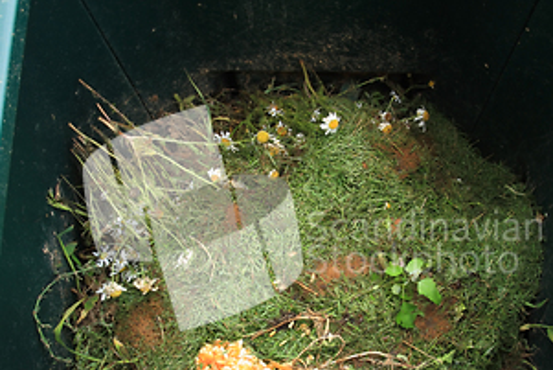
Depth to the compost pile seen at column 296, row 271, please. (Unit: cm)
roughly 89.8 cm
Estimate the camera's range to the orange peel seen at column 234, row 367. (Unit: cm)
roughly 82.7 cm
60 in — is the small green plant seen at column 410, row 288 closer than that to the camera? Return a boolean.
true
